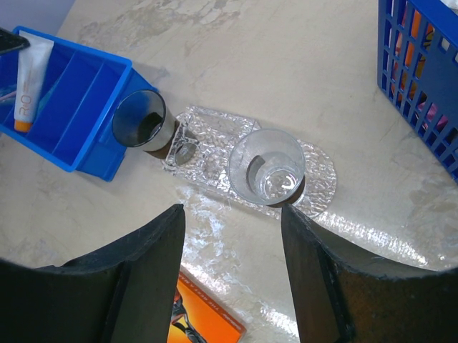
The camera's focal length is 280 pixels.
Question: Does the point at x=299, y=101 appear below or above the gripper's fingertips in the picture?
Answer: In the picture, the point at x=299, y=101 is above the gripper's fingertips.

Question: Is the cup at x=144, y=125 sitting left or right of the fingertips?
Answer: From what I can see, left.

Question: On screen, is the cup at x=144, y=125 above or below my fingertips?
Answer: In the image, the cup at x=144, y=125 is above the fingertips.

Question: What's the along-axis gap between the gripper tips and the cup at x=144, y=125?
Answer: 0.245 m from the fingertips.

